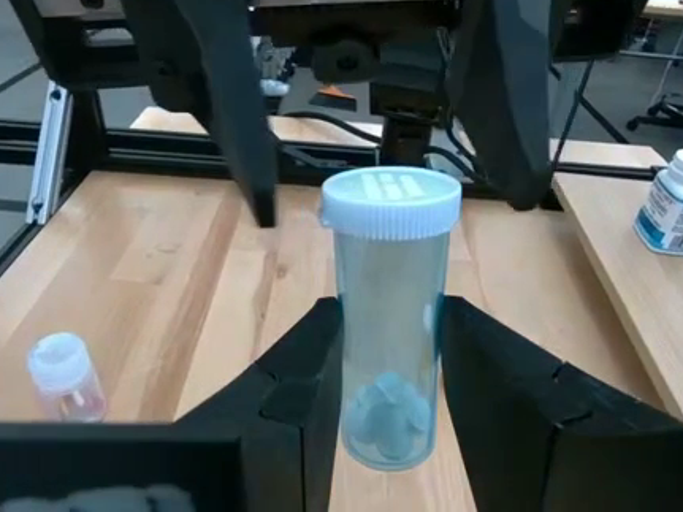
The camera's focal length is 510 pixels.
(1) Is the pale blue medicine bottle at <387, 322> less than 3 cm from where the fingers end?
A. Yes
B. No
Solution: A
